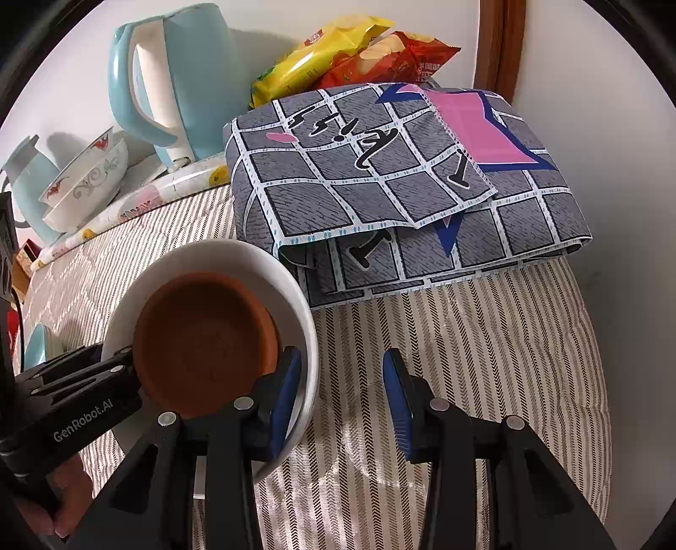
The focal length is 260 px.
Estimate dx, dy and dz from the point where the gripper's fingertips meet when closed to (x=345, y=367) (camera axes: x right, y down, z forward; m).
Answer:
(0.000, 0.009, 0.014)

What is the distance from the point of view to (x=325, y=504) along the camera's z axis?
0.348 ft

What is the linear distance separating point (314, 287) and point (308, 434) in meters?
0.087

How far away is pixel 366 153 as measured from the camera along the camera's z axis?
0.548ft

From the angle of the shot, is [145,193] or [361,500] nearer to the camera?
[361,500]

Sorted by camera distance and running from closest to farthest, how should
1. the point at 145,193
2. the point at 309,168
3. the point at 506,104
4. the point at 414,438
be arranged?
the point at 414,438 < the point at 309,168 < the point at 506,104 < the point at 145,193

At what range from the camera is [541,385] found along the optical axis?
0.123 meters

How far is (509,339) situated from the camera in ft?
0.464

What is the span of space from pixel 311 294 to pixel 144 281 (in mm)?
103

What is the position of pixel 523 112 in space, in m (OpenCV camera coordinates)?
(0.282, -0.277, 0.264)

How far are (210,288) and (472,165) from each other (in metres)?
0.187

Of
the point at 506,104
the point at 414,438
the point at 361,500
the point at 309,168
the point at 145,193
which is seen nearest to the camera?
the point at 414,438

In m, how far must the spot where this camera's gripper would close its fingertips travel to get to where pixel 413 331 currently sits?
0.047

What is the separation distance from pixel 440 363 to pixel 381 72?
223mm

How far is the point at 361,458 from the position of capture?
0.119 meters

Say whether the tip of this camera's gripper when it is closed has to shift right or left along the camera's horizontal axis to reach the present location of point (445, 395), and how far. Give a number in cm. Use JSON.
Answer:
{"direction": "right", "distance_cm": 5.6}

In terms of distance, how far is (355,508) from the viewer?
0.104 metres

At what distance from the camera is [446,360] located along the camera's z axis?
0.140 metres

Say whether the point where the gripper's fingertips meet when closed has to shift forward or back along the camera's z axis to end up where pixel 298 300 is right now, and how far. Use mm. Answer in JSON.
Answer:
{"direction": "back", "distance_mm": 28}

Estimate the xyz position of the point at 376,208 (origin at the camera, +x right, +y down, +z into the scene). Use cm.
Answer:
(1.8, -4.4, 13.9)

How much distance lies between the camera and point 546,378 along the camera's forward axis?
4.90 inches

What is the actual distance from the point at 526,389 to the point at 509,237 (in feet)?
0.334

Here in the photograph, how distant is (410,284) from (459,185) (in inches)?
3.07

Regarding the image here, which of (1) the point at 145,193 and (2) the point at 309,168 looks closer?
(2) the point at 309,168

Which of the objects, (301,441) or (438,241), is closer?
(301,441)

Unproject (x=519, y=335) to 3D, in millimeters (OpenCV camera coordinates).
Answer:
(116, 31, 142)

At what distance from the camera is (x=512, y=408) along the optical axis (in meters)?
0.120
